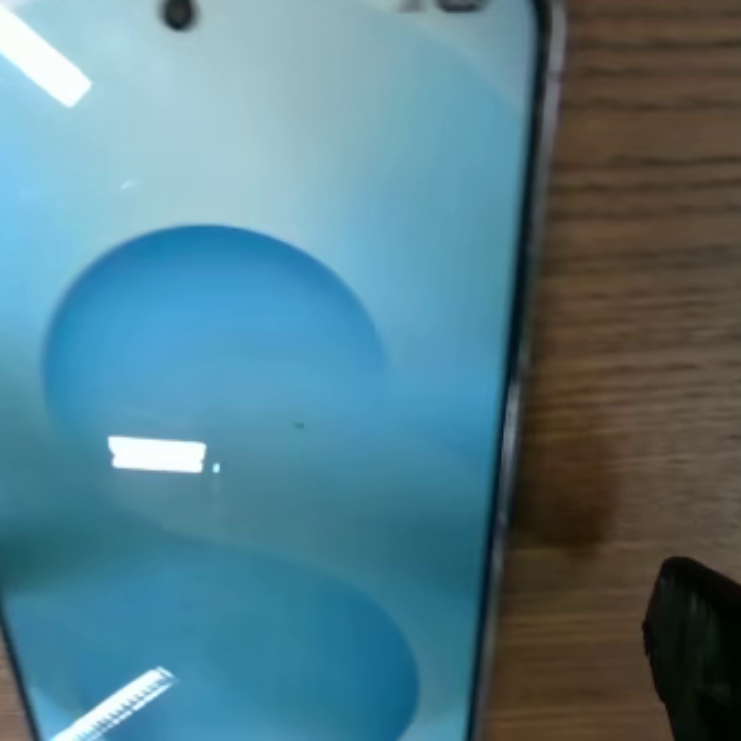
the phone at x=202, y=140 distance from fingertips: 5.9 centimeters
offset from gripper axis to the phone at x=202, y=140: left: 1.0 centimeters; up: 5.7 centimeters
